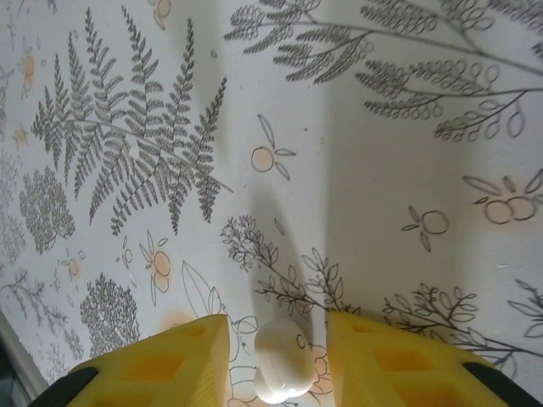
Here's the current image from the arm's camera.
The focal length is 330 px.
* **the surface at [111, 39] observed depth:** 14.4 centimetres
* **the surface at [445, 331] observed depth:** 7.8 centimetres
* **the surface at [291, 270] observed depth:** 10.1 centimetres
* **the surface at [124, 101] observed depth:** 14.3 centimetres
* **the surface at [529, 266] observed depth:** 6.8 centimetres
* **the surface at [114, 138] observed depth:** 15.0 centimetres
